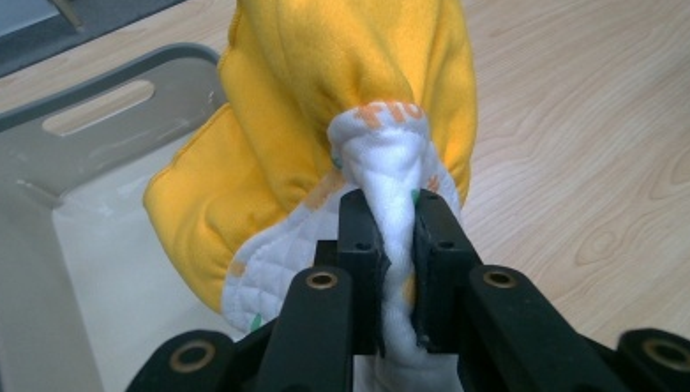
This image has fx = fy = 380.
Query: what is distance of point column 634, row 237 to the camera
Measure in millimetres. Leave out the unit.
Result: 310
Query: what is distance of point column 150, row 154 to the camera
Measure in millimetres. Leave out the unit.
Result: 346
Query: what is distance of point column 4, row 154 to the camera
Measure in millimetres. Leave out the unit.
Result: 276
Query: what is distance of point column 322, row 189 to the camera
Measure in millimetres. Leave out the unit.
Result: 121
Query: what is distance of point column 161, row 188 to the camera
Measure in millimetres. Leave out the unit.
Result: 182
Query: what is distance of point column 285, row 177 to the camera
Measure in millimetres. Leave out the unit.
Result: 139
